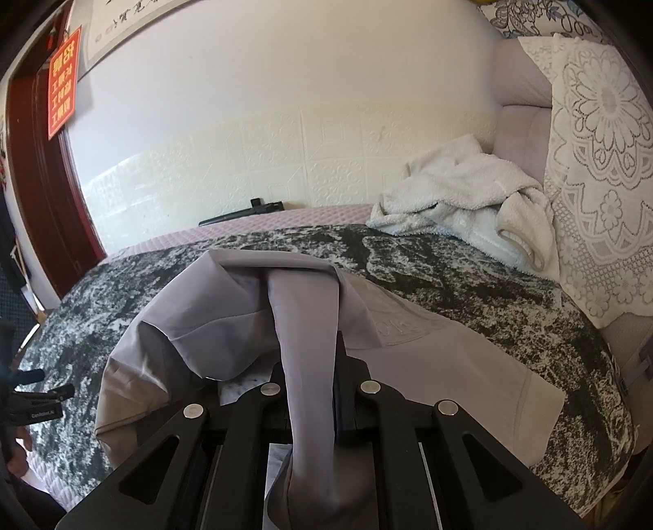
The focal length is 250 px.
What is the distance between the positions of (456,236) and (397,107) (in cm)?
42.9

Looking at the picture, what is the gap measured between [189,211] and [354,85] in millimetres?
685

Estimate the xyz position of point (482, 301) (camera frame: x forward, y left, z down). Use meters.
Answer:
(0.337, -0.253, 0.039)

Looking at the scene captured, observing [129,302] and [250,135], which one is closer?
[129,302]

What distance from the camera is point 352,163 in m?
0.712

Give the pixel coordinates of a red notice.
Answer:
(63, 82)

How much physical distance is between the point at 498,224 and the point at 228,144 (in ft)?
2.443

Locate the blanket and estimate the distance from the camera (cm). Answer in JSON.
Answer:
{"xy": [490, 294], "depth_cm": 34.6}

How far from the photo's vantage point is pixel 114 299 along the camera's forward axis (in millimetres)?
457

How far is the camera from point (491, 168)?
422 mm

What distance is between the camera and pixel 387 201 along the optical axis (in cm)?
52.2

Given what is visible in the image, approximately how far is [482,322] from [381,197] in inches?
14.26

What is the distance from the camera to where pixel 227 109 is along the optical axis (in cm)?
59.9

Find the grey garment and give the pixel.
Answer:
(429,351)

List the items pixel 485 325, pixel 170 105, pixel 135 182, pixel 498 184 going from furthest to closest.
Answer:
pixel 135 182 → pixel 170 105 → pixel 498 184 → pixel 485 325

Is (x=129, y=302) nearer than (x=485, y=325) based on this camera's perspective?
No

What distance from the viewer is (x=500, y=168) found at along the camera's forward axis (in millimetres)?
403

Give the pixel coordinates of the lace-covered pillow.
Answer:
(604, 171)

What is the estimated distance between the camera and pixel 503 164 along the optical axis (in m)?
0.404

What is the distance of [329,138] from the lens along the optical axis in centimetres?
66.5

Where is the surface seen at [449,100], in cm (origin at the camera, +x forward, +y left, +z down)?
(56.5, -39.7, -54.4)
